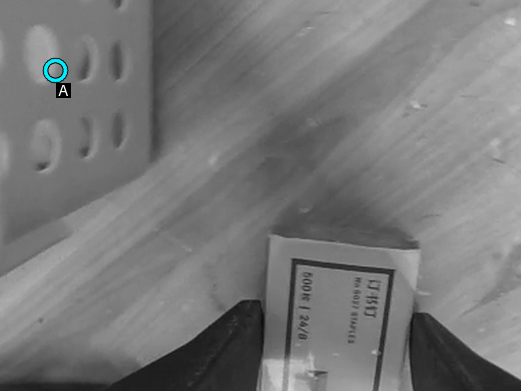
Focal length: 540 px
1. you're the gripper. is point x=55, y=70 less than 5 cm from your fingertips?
No.
